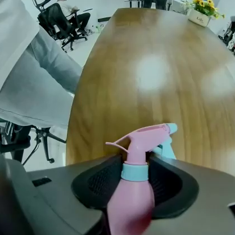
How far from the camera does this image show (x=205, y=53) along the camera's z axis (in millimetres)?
126

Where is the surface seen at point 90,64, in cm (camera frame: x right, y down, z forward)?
(-6.6, -11.7, 17.3)

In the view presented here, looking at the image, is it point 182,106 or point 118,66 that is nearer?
point 182,106

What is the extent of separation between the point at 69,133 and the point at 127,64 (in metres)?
0.165

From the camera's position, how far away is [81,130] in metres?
0.136

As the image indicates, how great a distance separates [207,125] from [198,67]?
14.1cm

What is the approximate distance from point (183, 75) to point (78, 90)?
211mm

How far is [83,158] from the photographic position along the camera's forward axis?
0.410 feet

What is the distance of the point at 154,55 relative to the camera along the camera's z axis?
149mm

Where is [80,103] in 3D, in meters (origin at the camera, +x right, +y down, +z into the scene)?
(-0.066, -0.025, 0.150)

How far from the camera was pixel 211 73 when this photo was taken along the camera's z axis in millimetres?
110

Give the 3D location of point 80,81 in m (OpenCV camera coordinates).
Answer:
(-0.078, -0.071, 0.164)

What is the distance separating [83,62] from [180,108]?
1480 millimetres

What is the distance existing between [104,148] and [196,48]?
1.164ft

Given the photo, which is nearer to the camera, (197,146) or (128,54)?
(197,146)

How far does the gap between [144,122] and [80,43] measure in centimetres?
207.7

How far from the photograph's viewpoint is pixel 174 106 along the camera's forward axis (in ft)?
0.379

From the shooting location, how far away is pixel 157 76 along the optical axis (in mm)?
135

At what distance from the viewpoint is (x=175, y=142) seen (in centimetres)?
10.3

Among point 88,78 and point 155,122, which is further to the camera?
point 88,78

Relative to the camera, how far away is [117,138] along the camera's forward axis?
122mm
